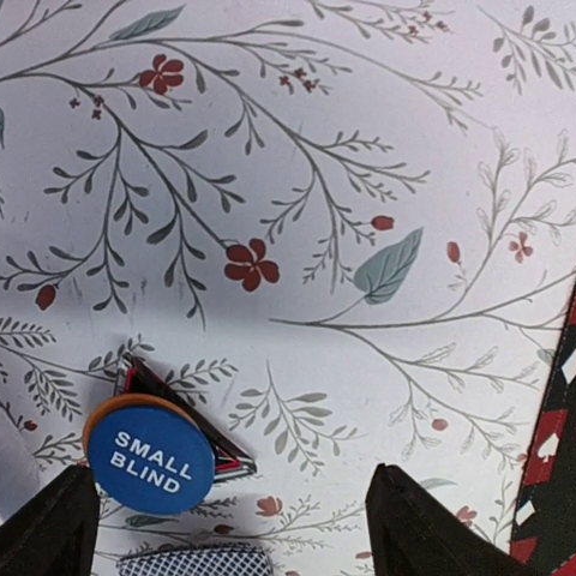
The orange disc at <124, 401> would end up on which side, left or right, if the picture were turned through 180°? Right
Say someone nudges the orange disc at <124, 401> straight away from the middle of the picture. Would it slide left or right? Left
